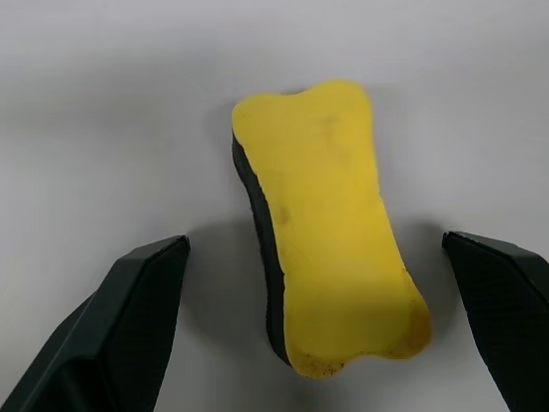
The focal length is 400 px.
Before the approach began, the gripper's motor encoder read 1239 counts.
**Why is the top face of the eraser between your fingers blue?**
It isn't blue; it's yellow.

**From the viewpoint of this shot, is point 228,253 under 27 centimeters away? Yes or no?**
Yes

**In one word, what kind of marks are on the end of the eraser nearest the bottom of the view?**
Smudges

**closer one? point 472,218 / point 480,267**
point 480,267

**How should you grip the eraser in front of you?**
Close your fingers gently on its two long sides near the narrower middle.

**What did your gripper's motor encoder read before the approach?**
1239 counts

**Give me the range from the camera to point 240,142. I need it in centimeters. Just the number.**
9.8

**Distance of the eraser @ 325,226 from the lens, in centimeters? Just the number.**
9.2

